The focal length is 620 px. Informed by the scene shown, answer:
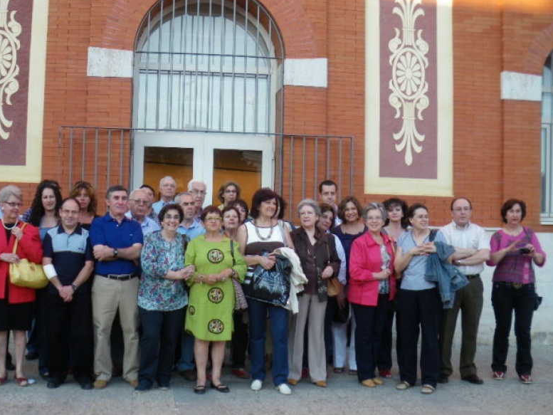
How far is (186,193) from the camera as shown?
22.0ft

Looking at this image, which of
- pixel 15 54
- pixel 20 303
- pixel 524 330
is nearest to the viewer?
pixel 20 303

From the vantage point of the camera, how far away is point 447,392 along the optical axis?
632cm

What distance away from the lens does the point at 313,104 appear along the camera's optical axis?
8.88m

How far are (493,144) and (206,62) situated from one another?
14.5 feet

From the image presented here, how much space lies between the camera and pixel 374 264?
20.9ft

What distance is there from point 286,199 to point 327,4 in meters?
2.89

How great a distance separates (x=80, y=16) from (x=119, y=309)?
15.4 feet

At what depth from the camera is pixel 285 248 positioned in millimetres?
6044

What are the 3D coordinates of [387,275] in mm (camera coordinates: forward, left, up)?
(6355, -1115, -685)

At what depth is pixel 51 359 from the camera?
18.9 feet

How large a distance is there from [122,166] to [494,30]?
592 cm

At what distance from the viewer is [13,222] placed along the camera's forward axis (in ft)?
19.0

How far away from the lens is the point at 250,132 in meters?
9.09

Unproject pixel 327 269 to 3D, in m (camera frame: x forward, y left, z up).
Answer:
(6.29, -0.51, -0.63)

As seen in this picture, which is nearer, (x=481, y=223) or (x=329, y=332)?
(x=329, y=332)

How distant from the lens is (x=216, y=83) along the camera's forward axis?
912 centimetres

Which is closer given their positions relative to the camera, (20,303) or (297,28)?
(20,303)

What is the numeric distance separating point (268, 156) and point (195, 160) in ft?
3.54

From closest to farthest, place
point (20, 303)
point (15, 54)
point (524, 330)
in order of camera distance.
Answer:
point (20, 303) < point (524, 330) < point (15, 54)

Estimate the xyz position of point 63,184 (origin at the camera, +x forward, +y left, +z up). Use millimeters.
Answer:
(8256, 2910, 326)

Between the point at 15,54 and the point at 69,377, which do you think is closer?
the point at 69,377

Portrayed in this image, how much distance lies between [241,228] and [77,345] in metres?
1.98
